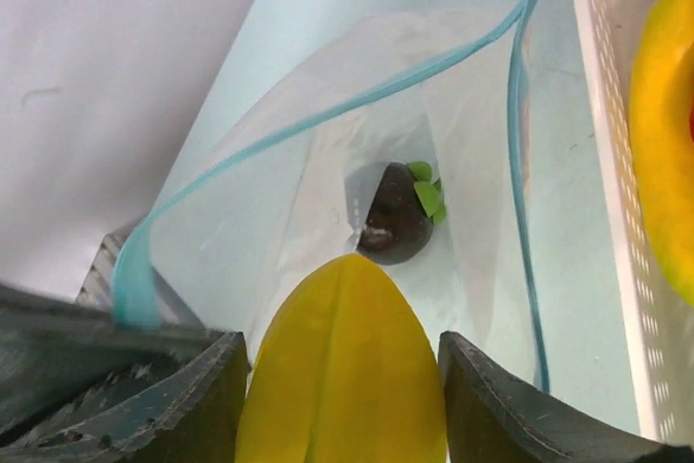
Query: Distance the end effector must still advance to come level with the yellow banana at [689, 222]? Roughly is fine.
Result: about 8 cm
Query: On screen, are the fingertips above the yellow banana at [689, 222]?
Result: no
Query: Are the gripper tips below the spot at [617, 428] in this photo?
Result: no
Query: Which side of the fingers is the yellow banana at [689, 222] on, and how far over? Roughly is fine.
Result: 15 cm to the right
